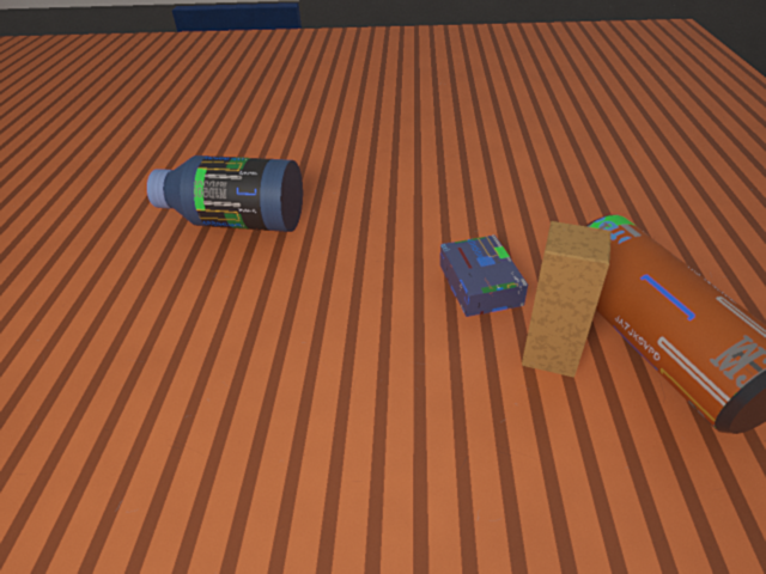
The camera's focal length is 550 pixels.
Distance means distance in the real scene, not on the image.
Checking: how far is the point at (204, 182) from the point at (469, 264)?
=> 19.9 cm
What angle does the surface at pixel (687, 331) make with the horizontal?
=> 46°
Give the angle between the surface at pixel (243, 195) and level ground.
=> 60°
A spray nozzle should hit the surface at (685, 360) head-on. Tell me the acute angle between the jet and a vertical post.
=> 71°
